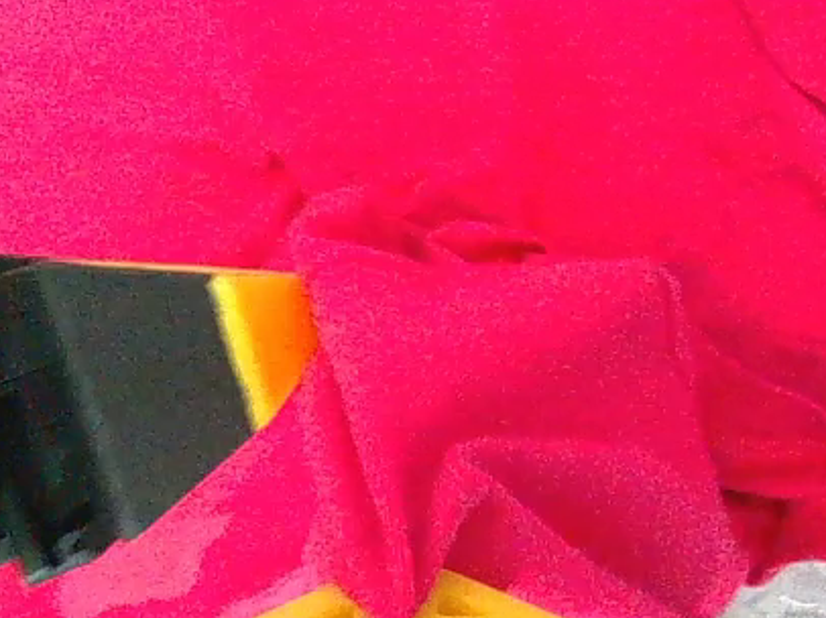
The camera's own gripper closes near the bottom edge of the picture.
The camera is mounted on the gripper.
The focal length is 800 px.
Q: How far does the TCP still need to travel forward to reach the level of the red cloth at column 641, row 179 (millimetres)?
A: The red cloth at column 641, row 179 is 185 mm ahead.
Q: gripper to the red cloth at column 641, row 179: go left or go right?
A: Right for the red cloth at column 641, row 179.
